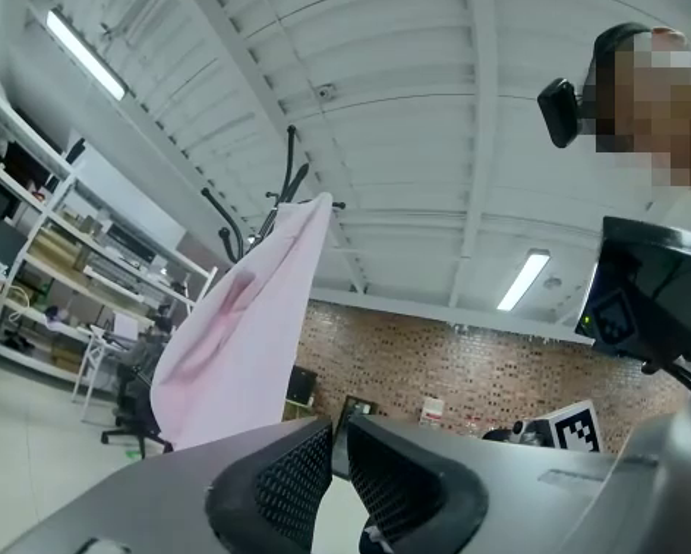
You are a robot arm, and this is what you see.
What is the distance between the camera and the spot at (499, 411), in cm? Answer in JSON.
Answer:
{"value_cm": 221.5}
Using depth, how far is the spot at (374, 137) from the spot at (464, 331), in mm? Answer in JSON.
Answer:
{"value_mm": 2724}
